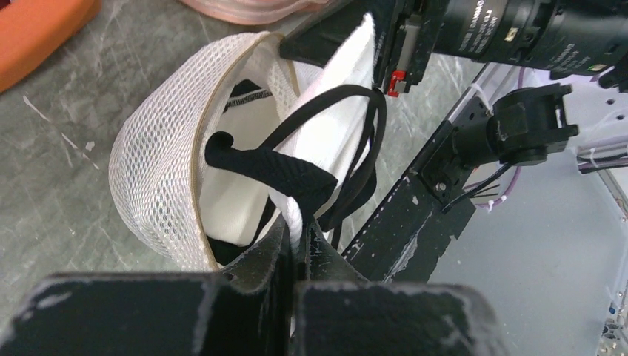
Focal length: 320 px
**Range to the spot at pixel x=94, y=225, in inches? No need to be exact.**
11 in

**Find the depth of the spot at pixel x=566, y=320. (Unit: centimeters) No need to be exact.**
55 cm

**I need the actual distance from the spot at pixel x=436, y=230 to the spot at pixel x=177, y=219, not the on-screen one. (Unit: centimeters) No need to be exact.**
36 cm

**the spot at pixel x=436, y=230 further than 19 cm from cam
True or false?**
true

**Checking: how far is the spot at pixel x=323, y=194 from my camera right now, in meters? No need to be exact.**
0.12 m

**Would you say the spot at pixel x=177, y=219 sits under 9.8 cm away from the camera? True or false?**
false

